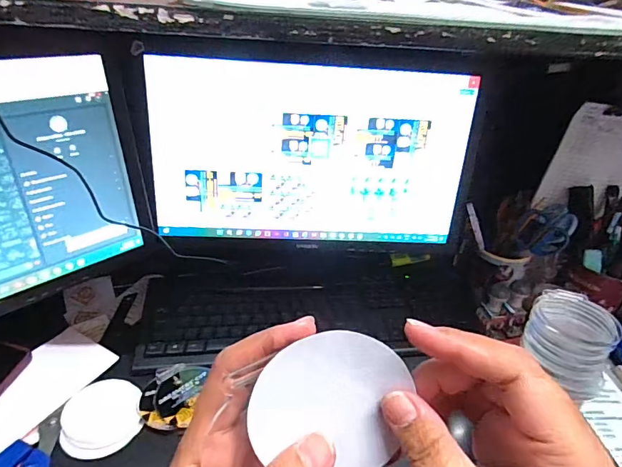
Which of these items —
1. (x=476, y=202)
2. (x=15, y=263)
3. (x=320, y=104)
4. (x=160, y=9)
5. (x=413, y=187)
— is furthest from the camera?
(x=476, y=202)

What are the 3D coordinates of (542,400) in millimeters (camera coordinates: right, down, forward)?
(84, 61, 156)

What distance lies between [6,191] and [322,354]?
0.41m

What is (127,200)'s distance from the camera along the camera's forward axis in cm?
52.9

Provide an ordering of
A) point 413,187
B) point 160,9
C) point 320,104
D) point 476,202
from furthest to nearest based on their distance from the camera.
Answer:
point 476,202, point 413,187, point 320,104, point 160,9

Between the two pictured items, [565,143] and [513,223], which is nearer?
[565,143]

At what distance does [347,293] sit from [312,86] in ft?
0.95

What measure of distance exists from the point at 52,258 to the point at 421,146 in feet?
1.55

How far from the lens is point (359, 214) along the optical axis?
598mm

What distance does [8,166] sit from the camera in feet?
1.41

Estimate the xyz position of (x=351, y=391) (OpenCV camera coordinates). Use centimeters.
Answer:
(1.8, 6.9, 18.6)

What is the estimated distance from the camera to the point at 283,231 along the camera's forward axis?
0.60 meters

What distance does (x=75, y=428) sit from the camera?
0.43 metres

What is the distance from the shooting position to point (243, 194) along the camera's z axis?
0.58 meters

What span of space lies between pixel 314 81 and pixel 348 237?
0.711 feet

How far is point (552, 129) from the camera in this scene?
1.915 feet

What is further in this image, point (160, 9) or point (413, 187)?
point (413, 187)

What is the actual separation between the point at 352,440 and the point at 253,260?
0.44m

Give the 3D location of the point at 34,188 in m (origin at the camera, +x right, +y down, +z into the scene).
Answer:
(-0.296, -0.049, 0.451)

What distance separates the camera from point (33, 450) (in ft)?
1.32

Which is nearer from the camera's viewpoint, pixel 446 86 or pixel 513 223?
pixel 446 86

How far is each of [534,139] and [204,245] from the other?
0.49 meters

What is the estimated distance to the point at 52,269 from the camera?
48.2 cm
